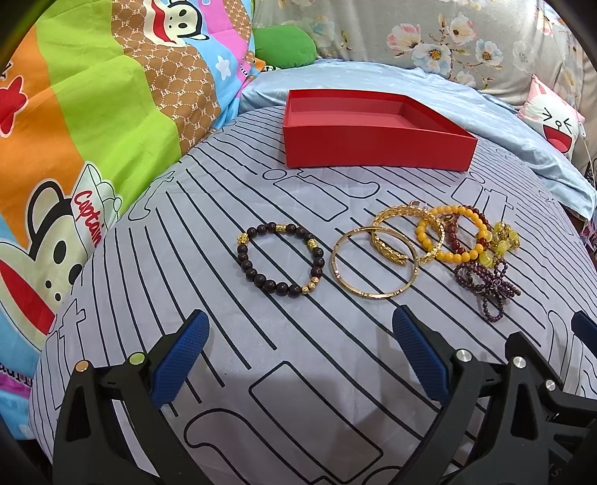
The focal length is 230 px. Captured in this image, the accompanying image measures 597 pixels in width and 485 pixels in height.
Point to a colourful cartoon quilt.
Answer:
[75, 111]

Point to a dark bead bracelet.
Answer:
(280,259)

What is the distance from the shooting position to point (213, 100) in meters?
0.358

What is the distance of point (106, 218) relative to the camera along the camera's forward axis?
0.215 m

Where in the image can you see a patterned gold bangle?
(406, 234)

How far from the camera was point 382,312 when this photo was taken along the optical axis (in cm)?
13.1

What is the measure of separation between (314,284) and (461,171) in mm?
253

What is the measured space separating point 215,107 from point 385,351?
0.461 metres

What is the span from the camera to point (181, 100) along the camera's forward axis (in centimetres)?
28.8

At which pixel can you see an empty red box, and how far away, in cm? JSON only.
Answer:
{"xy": [373, 146], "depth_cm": 22.2}

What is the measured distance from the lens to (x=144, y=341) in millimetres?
119

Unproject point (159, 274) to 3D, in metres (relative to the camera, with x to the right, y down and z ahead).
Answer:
(-0.110, 0.025, 0.157)

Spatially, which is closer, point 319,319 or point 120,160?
point 319,319

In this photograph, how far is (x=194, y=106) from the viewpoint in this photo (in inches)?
11.93

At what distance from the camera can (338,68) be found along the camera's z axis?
29.35 inches

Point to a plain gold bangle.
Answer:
(373, 267)

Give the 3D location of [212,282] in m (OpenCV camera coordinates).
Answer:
(-0.060, 0.028, 0.152)

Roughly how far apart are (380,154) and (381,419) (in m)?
0.241

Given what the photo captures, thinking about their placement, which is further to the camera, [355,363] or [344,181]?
[344,181]

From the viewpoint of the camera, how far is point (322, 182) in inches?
8.77

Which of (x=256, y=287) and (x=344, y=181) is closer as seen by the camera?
(x=256, y=287)

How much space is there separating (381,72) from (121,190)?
3.388 ft
